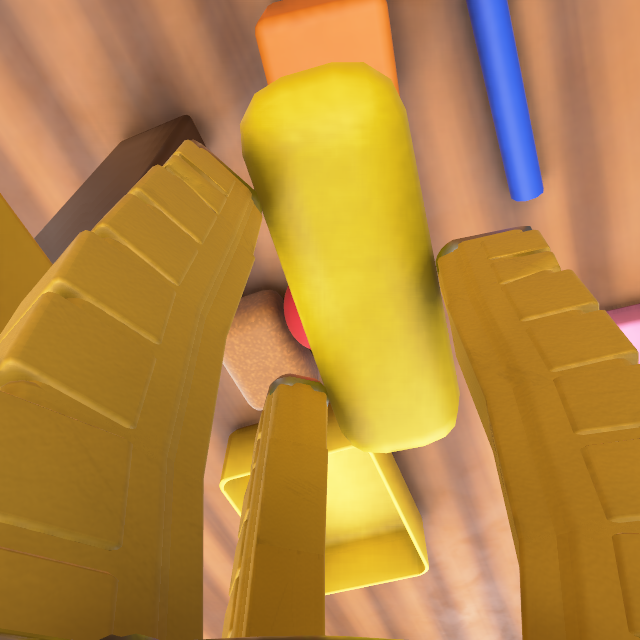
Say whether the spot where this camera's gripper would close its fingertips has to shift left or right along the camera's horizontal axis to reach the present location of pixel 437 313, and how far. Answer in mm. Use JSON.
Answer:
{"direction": "right", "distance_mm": 25}

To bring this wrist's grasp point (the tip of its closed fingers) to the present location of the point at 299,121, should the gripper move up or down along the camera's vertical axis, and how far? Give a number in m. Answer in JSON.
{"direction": "up", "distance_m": 0.033}

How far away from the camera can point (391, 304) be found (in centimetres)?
12.9

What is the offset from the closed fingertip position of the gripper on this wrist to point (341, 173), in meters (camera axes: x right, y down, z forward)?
(0.002, -0.024, -0.023)

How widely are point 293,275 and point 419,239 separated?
2.8 cm

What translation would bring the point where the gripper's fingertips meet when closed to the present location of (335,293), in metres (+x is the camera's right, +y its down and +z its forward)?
(0.001, -0.002, -0.008)

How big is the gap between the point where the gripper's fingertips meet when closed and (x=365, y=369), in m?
0.017

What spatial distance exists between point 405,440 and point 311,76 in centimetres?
8.9

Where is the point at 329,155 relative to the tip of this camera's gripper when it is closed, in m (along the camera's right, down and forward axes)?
(0.000, -0.027, -0.025)

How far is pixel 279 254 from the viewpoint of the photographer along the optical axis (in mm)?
129

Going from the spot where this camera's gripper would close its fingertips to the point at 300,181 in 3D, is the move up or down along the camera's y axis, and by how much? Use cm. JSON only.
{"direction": "up", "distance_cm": 2.3}

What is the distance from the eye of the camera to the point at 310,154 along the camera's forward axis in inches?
4.35

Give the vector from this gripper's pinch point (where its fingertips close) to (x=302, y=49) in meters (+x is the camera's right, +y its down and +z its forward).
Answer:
(-0.009, -0.097, 0.087)

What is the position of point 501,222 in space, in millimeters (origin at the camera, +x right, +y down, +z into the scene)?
(96, -51, 316)

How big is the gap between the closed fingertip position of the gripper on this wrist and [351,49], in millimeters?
131

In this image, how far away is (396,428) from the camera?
0.491ft

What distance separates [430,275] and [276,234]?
3.5 cm

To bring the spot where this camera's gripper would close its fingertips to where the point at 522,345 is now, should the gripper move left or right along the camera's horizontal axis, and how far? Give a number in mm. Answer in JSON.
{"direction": "right", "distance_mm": 30}

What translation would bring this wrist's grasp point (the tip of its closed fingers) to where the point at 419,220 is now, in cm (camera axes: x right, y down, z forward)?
(1.8, -1.7, -1.2)

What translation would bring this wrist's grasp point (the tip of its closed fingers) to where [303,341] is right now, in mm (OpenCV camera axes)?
(-11, 14, 176)
